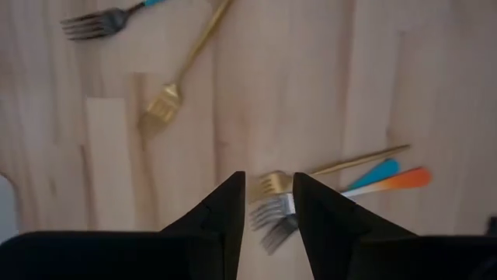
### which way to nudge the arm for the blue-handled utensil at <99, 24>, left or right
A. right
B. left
B.

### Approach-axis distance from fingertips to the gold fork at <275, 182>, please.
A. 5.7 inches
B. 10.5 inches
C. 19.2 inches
A.

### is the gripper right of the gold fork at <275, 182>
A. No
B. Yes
A.

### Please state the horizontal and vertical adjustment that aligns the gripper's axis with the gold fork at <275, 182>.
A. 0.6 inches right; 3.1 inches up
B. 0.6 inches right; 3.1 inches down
B.

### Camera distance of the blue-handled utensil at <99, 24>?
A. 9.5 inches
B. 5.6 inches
A.

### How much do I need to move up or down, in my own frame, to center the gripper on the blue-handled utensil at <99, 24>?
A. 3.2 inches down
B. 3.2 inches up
B.

